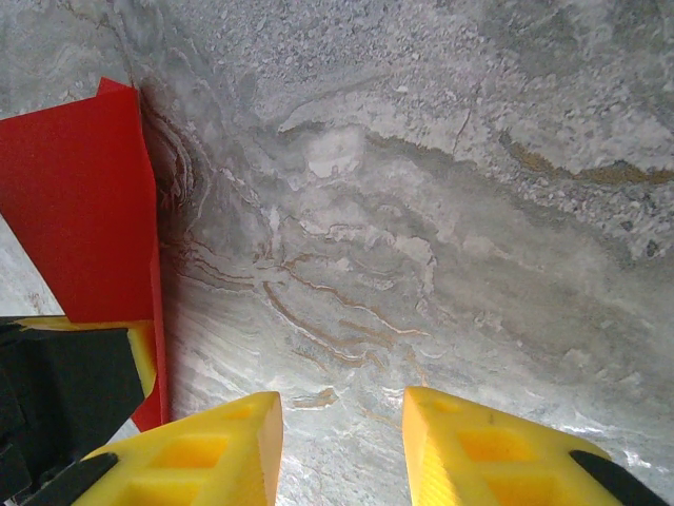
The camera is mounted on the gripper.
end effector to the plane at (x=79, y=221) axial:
108 millimeters
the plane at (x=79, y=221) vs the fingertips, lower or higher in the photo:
higher
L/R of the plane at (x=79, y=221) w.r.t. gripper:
left
